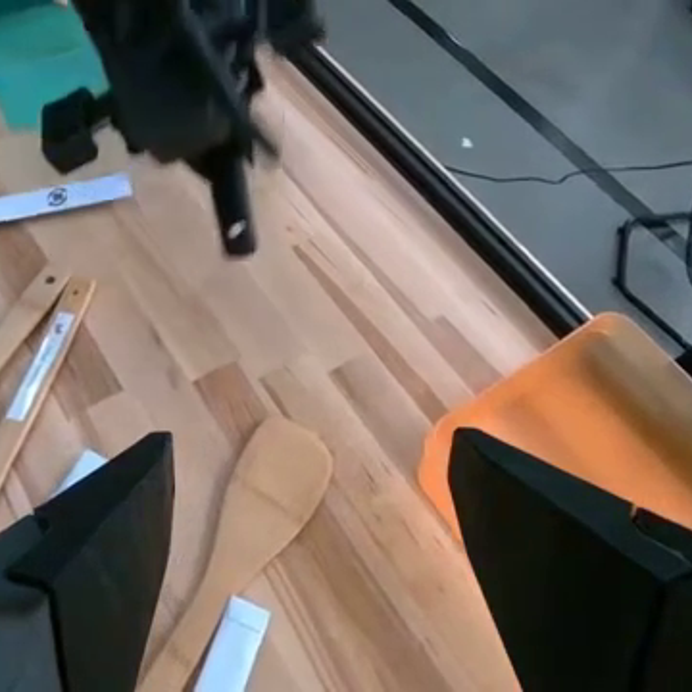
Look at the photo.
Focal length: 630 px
With respect to the fingers, the orange tray at column 600, row 406 is located on the right.
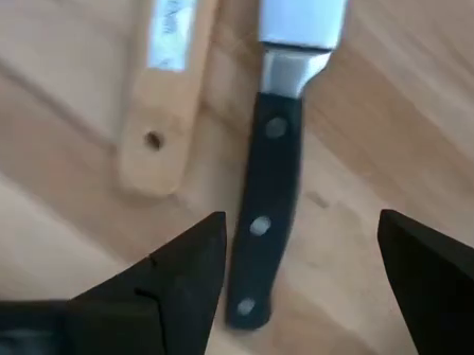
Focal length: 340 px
With respect to the fingers, the wooden turner at column 176, row 22 is located on the left.
